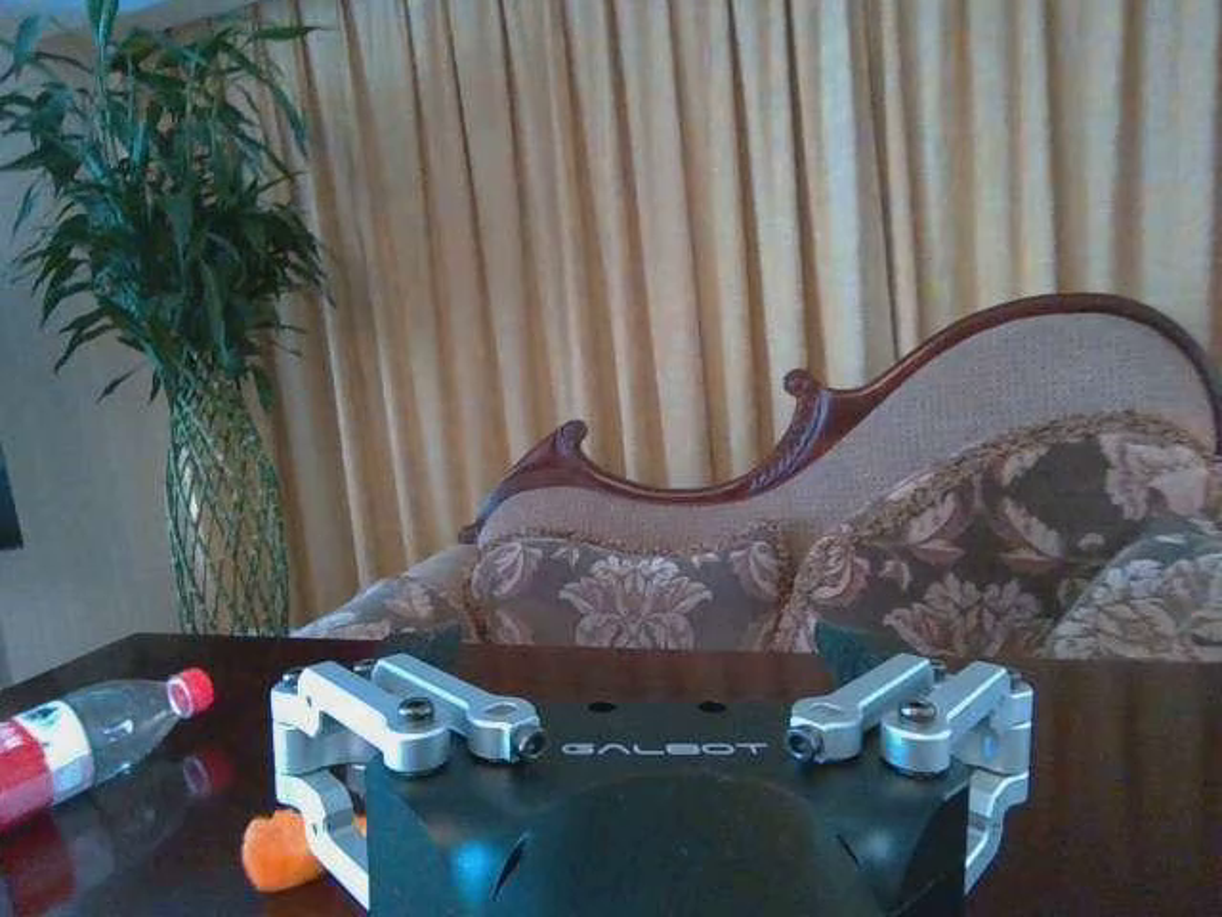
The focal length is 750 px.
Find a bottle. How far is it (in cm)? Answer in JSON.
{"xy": [79, 740], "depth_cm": 47.2}
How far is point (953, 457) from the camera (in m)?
1.413
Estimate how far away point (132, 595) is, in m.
2.681
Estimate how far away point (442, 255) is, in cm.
248.5
